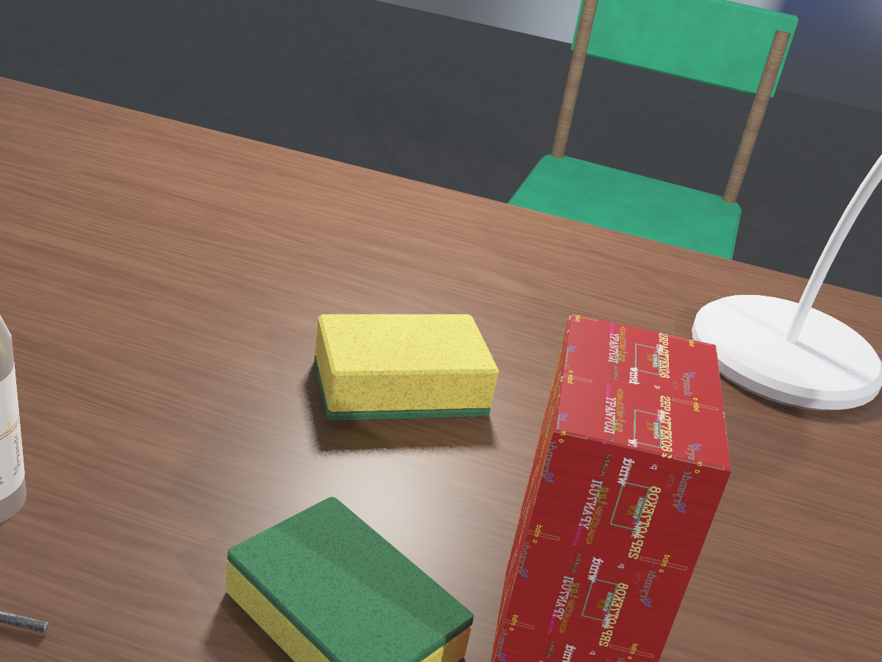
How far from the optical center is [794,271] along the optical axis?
296.1cm

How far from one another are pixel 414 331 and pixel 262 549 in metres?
0.219

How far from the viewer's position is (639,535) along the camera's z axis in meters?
0.397

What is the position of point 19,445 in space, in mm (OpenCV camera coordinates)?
(-218, 59, 514)

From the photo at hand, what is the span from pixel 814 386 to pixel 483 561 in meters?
0.315

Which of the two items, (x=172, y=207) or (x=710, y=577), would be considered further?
(x=172, y=207)

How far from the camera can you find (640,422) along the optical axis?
391 millimetres

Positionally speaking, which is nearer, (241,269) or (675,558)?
(675,558)

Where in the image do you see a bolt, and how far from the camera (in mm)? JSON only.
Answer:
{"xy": [23, 621], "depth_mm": 462}

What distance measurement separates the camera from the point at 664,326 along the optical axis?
0.803m

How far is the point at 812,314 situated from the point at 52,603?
24.23 inches

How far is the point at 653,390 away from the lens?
41.2 centimetres

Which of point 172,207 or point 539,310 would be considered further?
point 172,207

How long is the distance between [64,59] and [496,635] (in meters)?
3.598

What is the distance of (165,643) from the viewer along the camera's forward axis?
0.469 meters

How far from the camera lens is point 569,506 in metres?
0.396

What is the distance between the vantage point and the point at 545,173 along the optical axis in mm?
2091

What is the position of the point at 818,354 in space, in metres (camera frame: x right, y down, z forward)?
(0.289, 0.018, 0.762)
